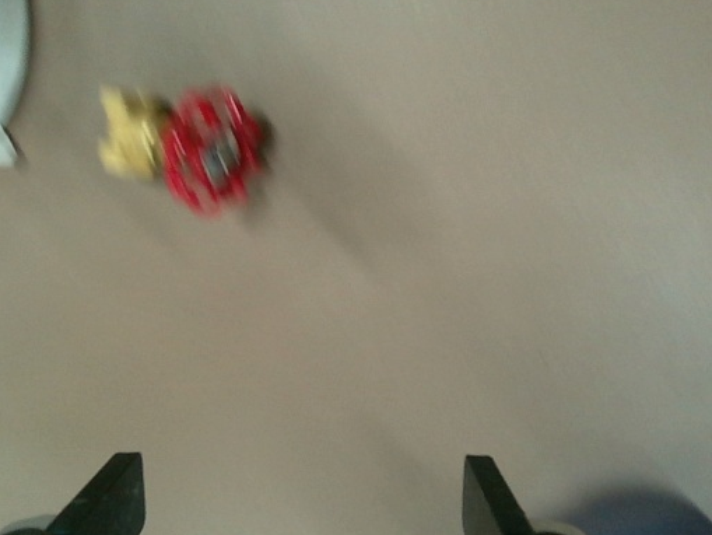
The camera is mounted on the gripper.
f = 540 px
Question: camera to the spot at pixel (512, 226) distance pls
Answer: The estimated depth of the spot at pixel (512, 226) from the camera is 24 cm.

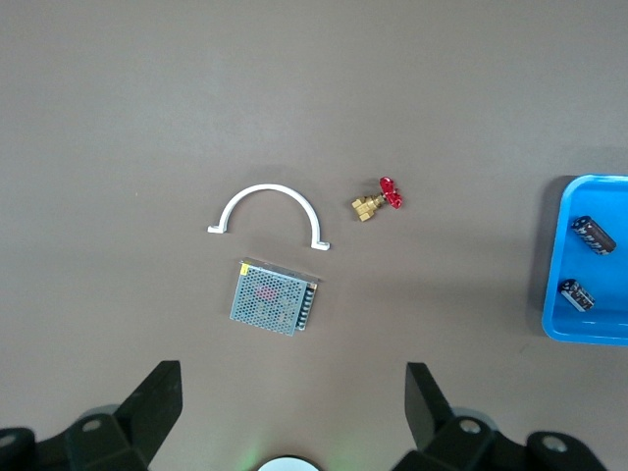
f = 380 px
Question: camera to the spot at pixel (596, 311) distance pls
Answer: The estimated depth of the spot at pixel (596, 311) from the camera is 61 cm.

